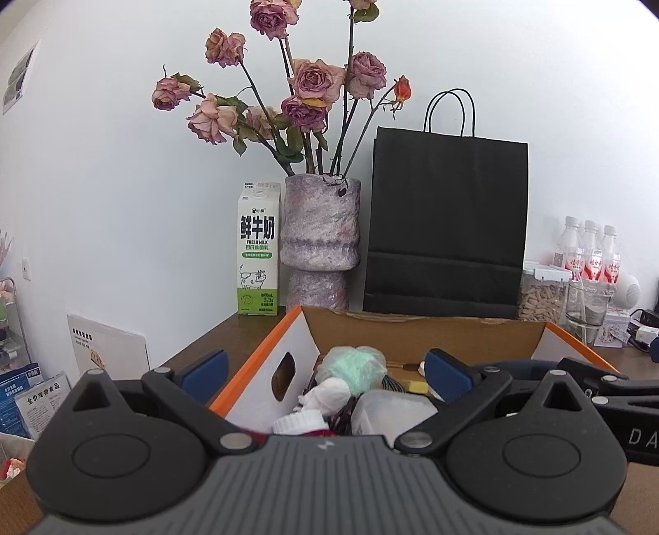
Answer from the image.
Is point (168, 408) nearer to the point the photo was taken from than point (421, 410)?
yes
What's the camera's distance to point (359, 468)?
5.0 cm
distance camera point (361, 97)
36.4 cm
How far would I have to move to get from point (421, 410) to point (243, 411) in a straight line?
12.3 cm
